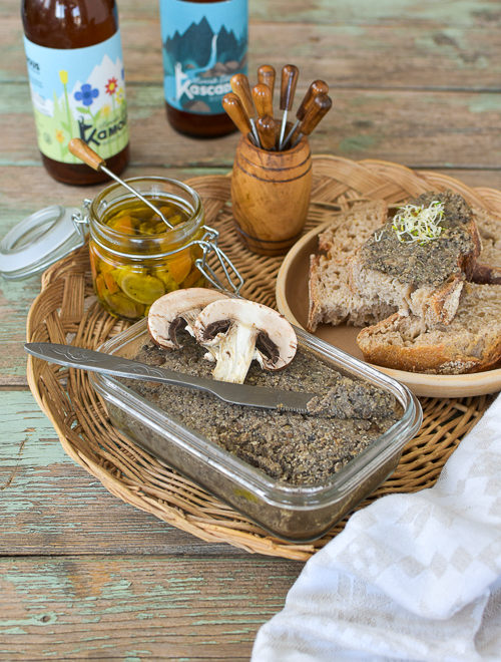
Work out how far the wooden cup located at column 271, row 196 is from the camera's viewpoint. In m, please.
Approximately 0.813 metres.
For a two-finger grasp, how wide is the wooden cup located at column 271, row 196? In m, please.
My estimate is 0.057 metres.
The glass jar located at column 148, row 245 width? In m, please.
Just about 0.083 metres.
